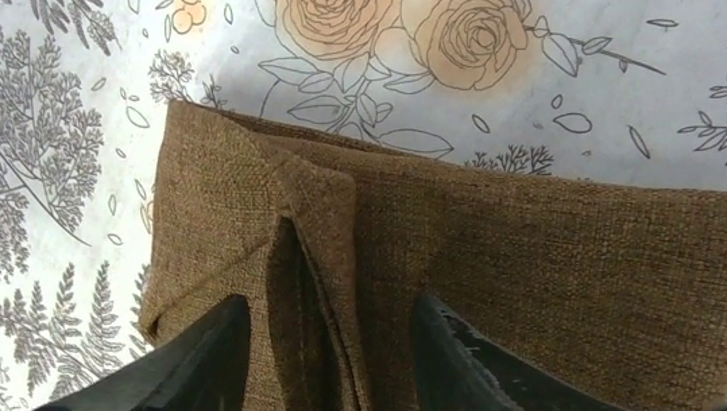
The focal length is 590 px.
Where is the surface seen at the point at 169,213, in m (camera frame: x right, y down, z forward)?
(-0.055, 0.002, 0.161)

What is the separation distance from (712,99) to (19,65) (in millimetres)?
224

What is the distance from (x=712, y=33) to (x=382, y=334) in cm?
10.2

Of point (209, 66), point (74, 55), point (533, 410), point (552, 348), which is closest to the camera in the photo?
point (533, 410)

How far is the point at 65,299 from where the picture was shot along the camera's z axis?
212 millimetres

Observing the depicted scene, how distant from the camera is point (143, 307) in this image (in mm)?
173

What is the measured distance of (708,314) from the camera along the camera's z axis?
0.120 m

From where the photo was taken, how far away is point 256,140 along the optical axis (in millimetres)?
142

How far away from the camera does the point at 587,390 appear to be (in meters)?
0.131

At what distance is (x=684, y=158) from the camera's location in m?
0.136

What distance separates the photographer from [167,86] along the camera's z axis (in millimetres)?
188

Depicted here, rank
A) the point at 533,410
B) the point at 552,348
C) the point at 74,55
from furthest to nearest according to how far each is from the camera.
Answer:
the point at 74,55
the point at 552,348
the point at 533,410

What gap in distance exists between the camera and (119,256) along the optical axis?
0.201 m

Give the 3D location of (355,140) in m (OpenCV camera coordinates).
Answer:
(-0.002, -0.018, 0.161)

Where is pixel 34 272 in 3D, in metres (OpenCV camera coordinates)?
(-0.128, 0.026, 0.217)

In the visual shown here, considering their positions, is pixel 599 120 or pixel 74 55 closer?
pixel 599 120

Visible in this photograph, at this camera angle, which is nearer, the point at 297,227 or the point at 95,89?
the point at 297,227

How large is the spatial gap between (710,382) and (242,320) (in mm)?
100

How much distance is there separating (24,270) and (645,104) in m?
0.219

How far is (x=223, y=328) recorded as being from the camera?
115 millimetres

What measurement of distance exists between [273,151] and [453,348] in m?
0.065

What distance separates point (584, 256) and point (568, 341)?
2.0 cm

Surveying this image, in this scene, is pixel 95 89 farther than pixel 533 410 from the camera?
Yes
